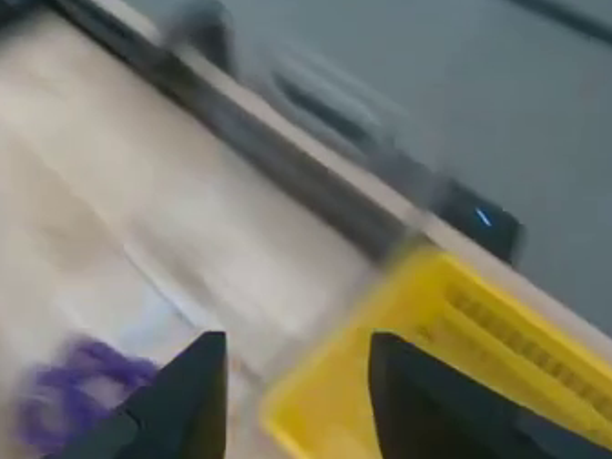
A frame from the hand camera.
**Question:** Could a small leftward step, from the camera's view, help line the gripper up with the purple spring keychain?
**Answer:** Yes

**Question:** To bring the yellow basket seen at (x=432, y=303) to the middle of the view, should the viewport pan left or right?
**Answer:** Right

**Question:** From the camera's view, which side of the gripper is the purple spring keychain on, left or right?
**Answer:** Left

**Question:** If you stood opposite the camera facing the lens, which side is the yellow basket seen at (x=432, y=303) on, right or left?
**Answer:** Left

